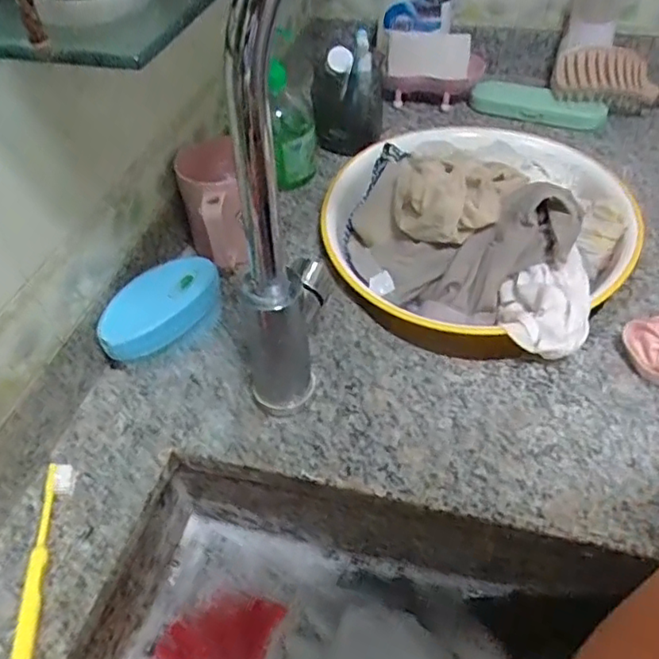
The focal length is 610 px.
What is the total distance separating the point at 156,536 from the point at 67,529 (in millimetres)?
87

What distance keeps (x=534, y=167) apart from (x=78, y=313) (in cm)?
43.7

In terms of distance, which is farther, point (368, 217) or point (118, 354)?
point (368, 217)

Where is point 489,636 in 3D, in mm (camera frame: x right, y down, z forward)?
(121, 232, 464)

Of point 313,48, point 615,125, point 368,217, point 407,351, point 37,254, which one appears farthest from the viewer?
point 313,48

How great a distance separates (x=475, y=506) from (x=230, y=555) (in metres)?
0.223

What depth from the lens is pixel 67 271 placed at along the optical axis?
0.454 m

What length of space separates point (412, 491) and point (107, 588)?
0.216 m

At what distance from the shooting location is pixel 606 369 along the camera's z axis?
50.3cm

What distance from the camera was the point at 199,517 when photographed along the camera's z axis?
1.787 feet

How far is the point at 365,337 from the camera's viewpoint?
53.9 centimetres

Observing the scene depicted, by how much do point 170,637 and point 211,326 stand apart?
25.4 centimetres

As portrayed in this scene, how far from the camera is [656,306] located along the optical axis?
55.0cm

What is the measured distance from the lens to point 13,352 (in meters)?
0.416

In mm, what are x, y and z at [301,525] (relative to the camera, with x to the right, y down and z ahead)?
(-23, 161, 505)

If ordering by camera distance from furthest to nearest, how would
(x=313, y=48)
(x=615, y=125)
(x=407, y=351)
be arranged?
1. (x=313, y=48)
2. (x=615, y=125)
3. (x=407, y=351)

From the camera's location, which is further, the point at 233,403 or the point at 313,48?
the point at 313,48

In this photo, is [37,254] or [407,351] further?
[407,351]

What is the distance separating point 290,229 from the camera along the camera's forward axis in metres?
0.642

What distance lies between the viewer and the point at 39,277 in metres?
0.427

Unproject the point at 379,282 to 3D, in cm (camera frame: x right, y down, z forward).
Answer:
(4.6, -4.3, 56.3)

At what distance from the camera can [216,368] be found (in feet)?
1.710

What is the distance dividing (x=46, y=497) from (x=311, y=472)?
0.616ft
